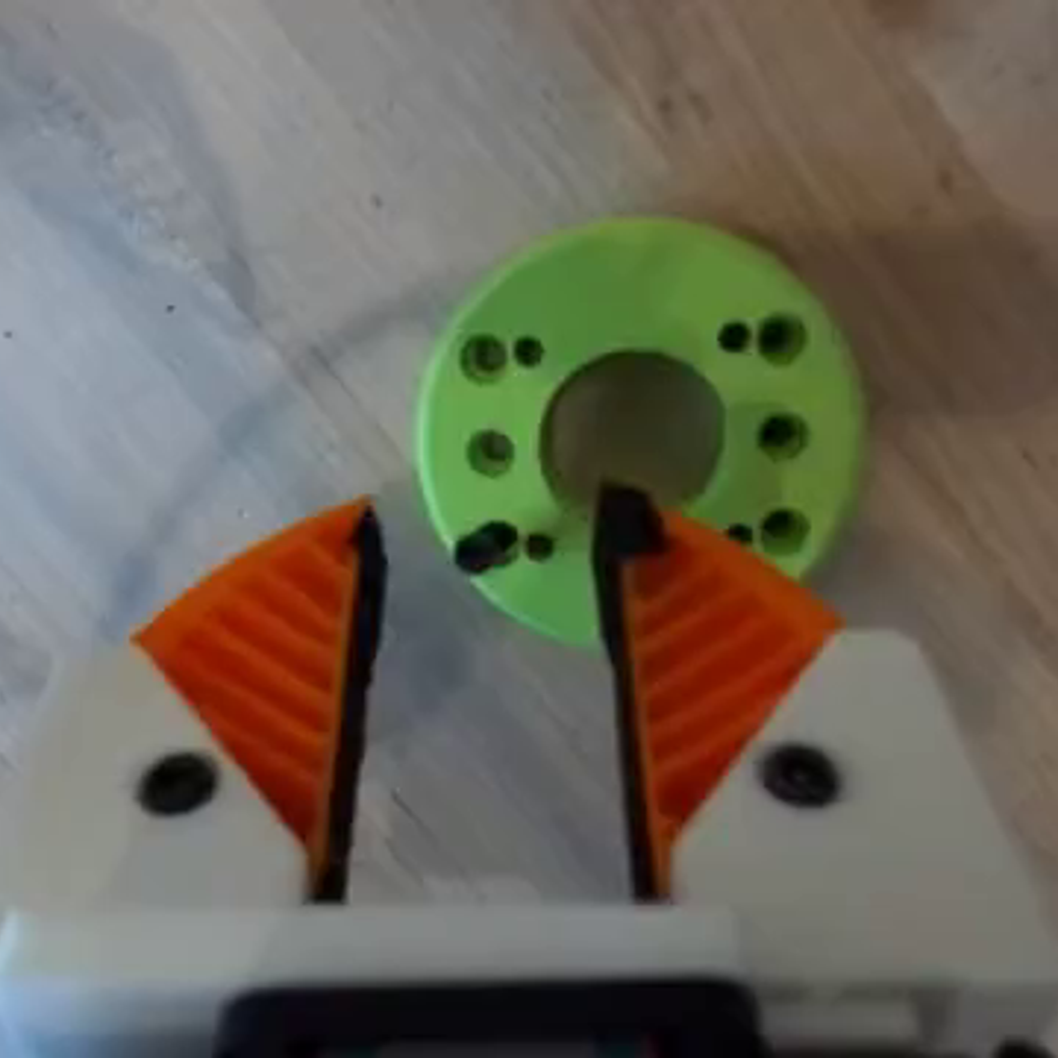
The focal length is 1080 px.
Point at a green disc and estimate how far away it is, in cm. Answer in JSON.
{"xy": [639, 427], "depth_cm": 23.2}
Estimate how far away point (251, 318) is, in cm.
24.7
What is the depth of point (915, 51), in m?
0.228
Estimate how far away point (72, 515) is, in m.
0.258
